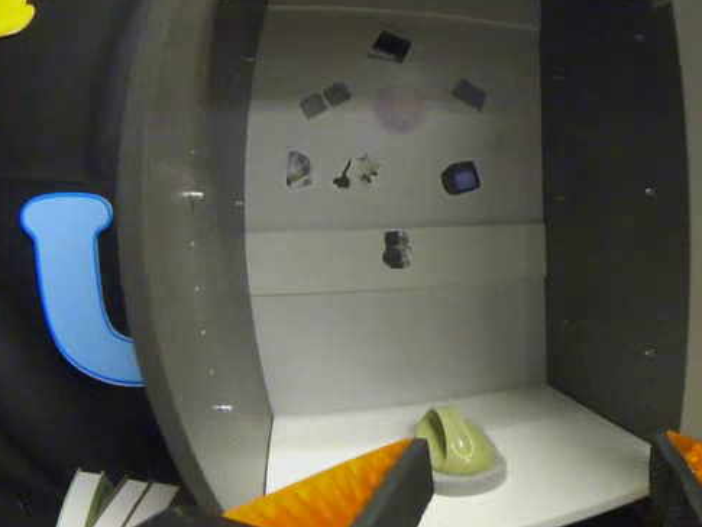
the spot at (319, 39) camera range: 51 centimeters
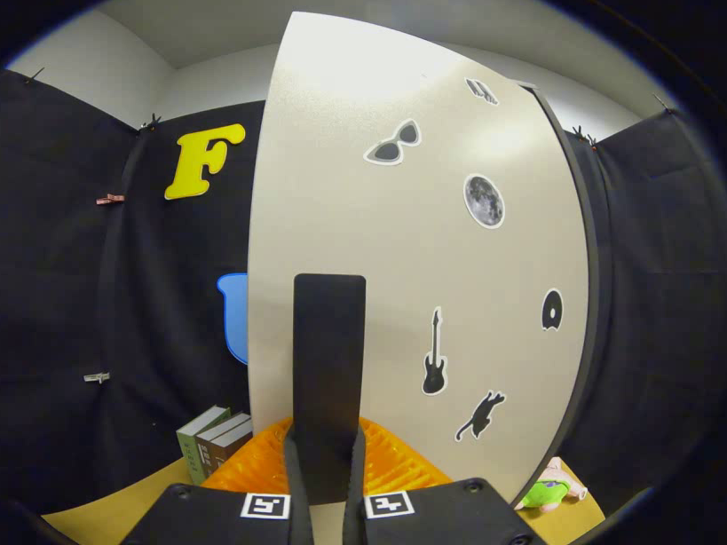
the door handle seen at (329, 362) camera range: 11 centimeters
